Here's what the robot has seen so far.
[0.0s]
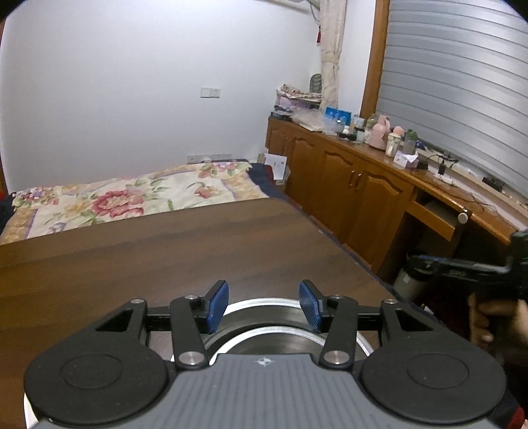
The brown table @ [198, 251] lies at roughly 36.1 cm from the camera.
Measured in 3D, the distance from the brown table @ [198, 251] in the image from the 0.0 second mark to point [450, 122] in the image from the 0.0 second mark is 164.6 cm.
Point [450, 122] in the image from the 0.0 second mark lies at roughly 112.1 cm from the camera.
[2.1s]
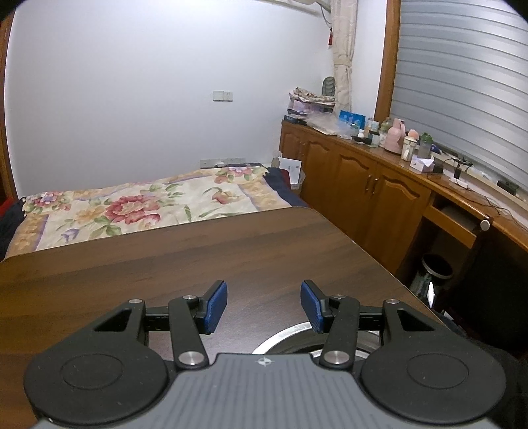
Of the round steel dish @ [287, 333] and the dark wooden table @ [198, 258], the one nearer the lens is the round steel dish.
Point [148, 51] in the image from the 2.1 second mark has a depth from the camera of 130.2 cm.
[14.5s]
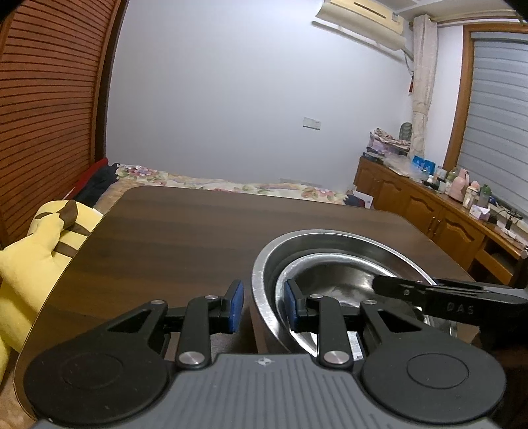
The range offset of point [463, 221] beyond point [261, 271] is 92.5 cm.
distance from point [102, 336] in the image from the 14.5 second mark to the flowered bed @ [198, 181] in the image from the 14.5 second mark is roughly 137.7 cm
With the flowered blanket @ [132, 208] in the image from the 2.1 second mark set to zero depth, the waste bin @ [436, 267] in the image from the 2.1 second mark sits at 25.3 cm.
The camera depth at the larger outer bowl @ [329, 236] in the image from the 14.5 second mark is 22.8 cm.
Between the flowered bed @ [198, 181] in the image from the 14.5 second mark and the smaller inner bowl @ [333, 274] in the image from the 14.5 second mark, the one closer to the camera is the smaller inner bowl.
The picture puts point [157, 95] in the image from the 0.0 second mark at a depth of 156.3 cm.
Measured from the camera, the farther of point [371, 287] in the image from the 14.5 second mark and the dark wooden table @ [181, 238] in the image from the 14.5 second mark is the dark wooden table @ [181, 238] in the image from the 14.5 second mark.
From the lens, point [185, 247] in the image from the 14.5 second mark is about 30.8 cm away.
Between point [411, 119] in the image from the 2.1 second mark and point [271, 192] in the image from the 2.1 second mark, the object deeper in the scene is point [411, 119] in the image from the 2.1 second mark.
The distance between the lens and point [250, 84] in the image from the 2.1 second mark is 179.7 cm.
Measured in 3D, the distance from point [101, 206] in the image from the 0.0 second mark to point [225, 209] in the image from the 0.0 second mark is 77.5 cm.
